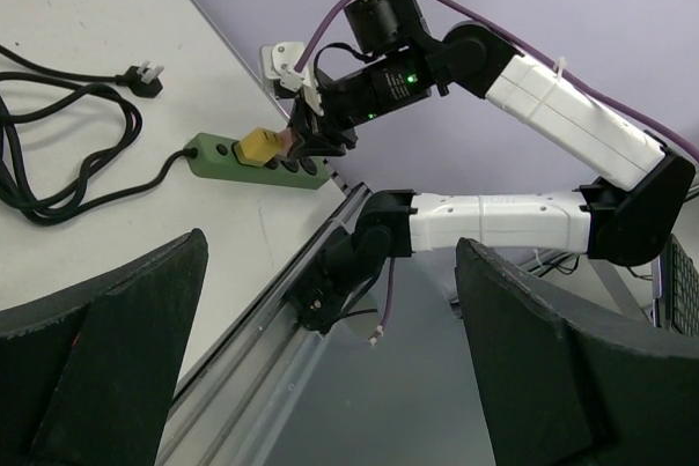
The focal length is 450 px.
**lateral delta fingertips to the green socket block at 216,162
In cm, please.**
My estimate is 15.0 centimeters to the left.

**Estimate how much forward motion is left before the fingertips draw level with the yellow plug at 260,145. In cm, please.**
30.3 centimeters.

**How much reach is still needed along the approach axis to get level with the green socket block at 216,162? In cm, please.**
Approx. 27.7 centimeters.

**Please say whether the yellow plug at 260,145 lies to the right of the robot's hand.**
no

